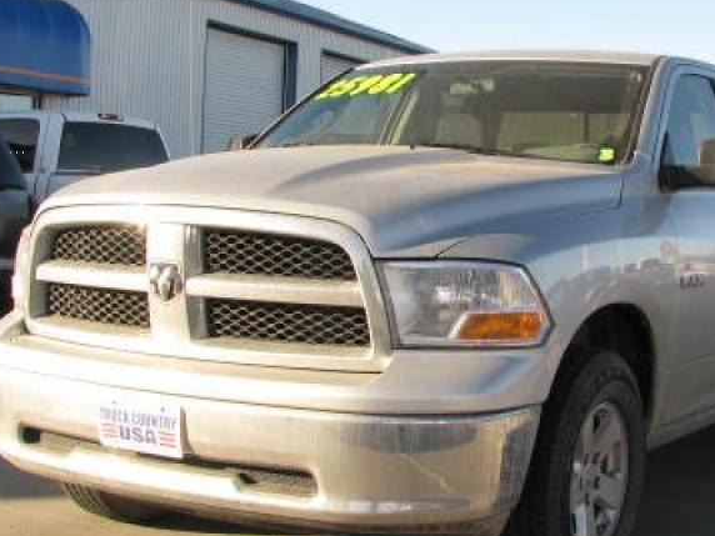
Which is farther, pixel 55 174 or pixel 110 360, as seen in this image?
pixel 55 174

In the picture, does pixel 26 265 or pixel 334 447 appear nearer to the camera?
pixel 334 447

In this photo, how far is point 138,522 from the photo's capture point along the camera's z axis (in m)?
4.78

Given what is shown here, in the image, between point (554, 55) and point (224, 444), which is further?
point (554, 55)

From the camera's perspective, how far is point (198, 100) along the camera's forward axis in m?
22.9

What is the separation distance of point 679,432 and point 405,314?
6.05ft

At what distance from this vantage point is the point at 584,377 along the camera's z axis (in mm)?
3771

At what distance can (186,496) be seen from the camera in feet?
11.8

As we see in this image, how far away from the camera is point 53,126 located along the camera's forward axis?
1150 centimetres

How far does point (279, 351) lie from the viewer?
3551 millimetres

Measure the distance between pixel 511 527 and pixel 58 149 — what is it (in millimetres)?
8613

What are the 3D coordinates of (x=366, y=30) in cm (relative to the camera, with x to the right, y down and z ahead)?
(22, -573, 2914)

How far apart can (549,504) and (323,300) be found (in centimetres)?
93

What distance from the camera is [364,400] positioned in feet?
11.0

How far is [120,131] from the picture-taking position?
11.8m

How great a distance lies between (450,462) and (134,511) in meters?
1.80

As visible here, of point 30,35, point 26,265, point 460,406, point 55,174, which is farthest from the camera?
point 30,35

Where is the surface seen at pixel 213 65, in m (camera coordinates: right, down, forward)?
(-2.82, -3.96, 23.70)

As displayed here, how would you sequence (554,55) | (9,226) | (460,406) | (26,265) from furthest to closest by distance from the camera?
(9,226)
(554,55)
(26,265)
(460,406)

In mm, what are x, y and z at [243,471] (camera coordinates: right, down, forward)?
(-329, 586, 3572)

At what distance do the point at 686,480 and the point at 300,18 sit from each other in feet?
69.6

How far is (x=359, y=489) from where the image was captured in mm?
3389

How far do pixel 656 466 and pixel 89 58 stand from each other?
15.4 m
